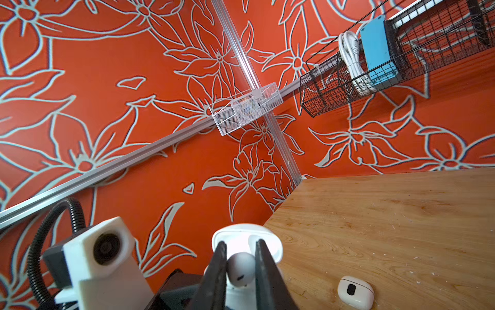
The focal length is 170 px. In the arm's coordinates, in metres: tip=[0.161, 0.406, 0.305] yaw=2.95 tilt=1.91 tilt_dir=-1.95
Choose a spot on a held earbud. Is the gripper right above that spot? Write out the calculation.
Held earbud: pixel (241, 268)
Where the gripper would land: (242, 254)
Gap right in the image ≈ -0.003 m
Gap up in the image ≈ -0.006 m
Image right, in the arm's axes = (cos(yaw), sin(yaw)) = (cos(2.95), sin(2.95)) = (-0.982, 0.190)
Image up, in the arm's axes = (-sin(yaw), cos(yaw)) = (-0.190, -0.982)
Move = gap right * image right + gap up * image up = -0.003 * (-0.982, 0.190) + (-0.006) * (-0.190, -0.982) = (0.004, 0.005) m
New position = tip + move = (0.161, 0.406) + (0.004, 0.005) = (0.165, 0.411) m
Length of the move = sqrt(0.004^2 + 0.005^2) = 0.006 m
Lined up (within 0.02 m)? 0.006 < 0.02, so yes
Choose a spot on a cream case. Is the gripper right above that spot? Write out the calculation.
Cream case: pixel (354, 292)
Where the gripper would land: (242, 254)
Gap right in the image ≈ 0.078 m
Gap up in the image ≈ 0.188 m (measured parallel to the ground, though from here the point appears below the landing spot)
Image right, in the arm's axes = (cos(yaw), sin(yaw)) = (cos(2.95), sin(2.95)) = (-0.982, 0.190)
Image up, in the arm's axes = (-sin(yaw), cos(yaw)) = (-0.190, -0.982)
Move = gap right * image right + gap up * image up = 0.078 * (-0.982, 0.190) + 0.188 * (-0.190, -0.982) = (-0.112, -0.170) m
New position = tip + move = (0.161, 0.406) + (-0.112, -0.170) = (0.049, 0.236) m
Length of the move = sqrt((-0.112)^2 + (-0.170)^2) = 0.204 m
Lined up (within 0.02 m)? 0.204 >= 0.02, so no
